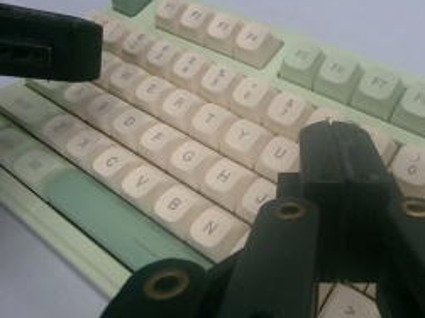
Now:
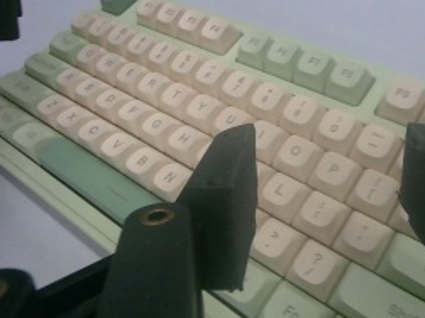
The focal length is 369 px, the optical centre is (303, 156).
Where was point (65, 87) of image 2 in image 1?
[75, 105]
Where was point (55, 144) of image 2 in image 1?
[65, 178]
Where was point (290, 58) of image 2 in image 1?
[348, 77]
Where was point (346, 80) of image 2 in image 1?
[421, 108]
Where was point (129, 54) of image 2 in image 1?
[149, 66]
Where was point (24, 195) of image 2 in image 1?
[28, 233]
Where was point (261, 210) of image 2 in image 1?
hidden
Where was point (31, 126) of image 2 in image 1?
[36, 153]
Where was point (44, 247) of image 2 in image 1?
[54, 301]
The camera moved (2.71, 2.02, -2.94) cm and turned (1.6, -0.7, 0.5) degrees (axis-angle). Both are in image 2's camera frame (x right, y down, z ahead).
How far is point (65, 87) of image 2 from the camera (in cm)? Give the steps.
Same point in image 1: (75, 105)
Lens distortion: small
Without the rotation = (75, 105) rotated by (-1.6, 0.7, -0.5) degrees = (82, 118)
Parallax in y = 118 − 87 = 31 px
Pixels from centre = 118 − 156 = -38 px
Depth = (focal length × move down − pixels from centre × move ahead) ÷ parallax = (369 × 2.02 − (-38) × (-2.94)) ÷ 31 = (745.38 − 111.72) ÷ 31 = 633.66 ÷ 31 = 20.4 cm
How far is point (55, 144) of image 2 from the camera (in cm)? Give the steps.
Same point in image 1: (65, 178)
Lens distortion: small
Without the rotation = (65, 178) rotated by (-1.6, 0.7, -0.5) degrees = (71, 190)
Parallax in y = 190 − 144 = 46 px
Pixels from centre = 190 − 156 = 34 px
Depth = (focal length × move down − pixels from centre × move ahead) ÷ parallax = (369 × 2.02 − 34 × (-2.94)) ÷ 46 = (745.38 − (-99.96)) ÷ 46 = 845.34 ÷ 46 = 18.4 cm
